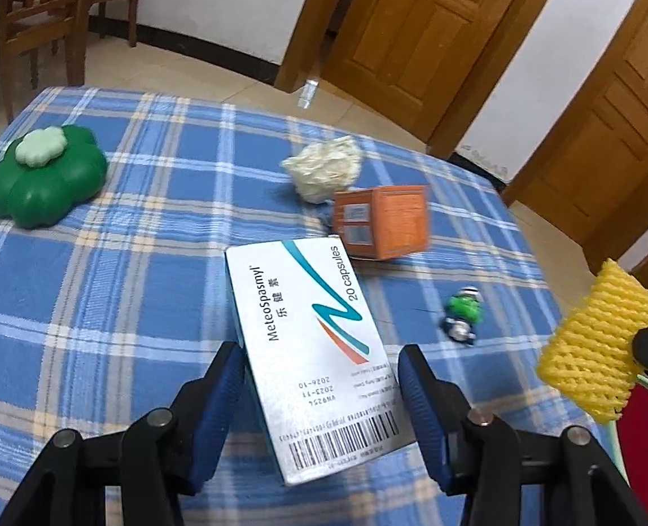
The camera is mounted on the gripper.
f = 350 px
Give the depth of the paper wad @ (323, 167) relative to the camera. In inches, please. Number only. 9
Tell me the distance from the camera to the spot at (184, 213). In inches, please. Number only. 8
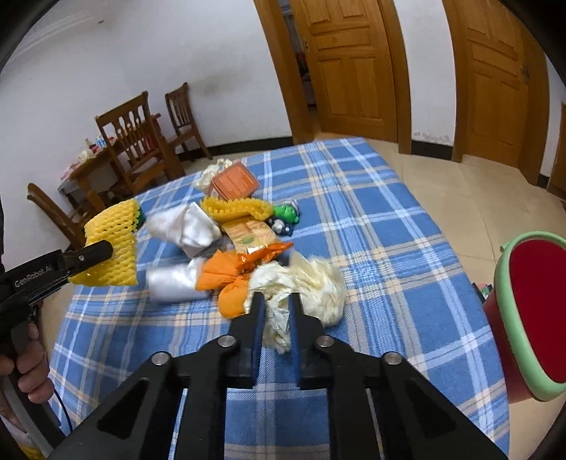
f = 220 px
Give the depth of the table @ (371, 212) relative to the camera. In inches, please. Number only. 9
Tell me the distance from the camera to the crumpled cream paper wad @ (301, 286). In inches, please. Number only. 5
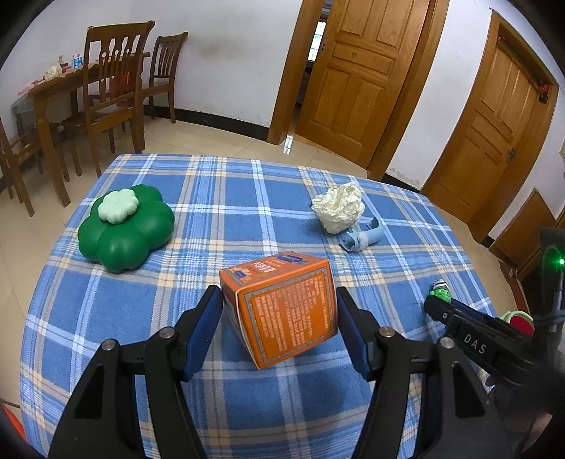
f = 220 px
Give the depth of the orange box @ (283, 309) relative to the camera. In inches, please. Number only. 4
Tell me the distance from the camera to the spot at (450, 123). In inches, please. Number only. 42
